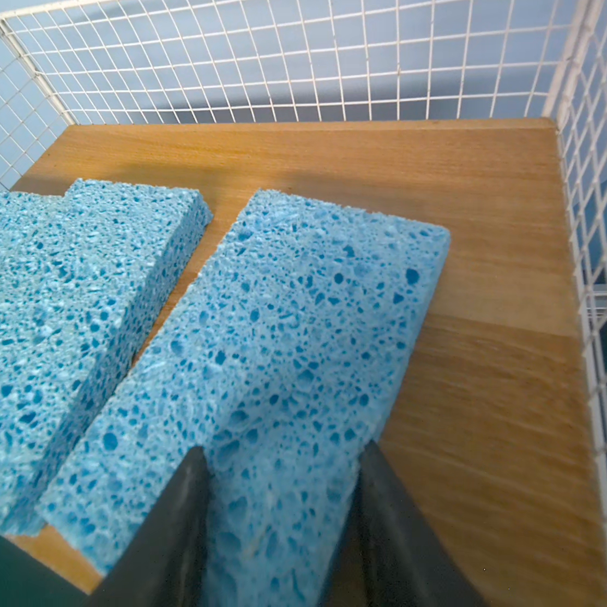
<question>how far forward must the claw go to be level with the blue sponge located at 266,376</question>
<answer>About 0.02m along the axis.</answer>
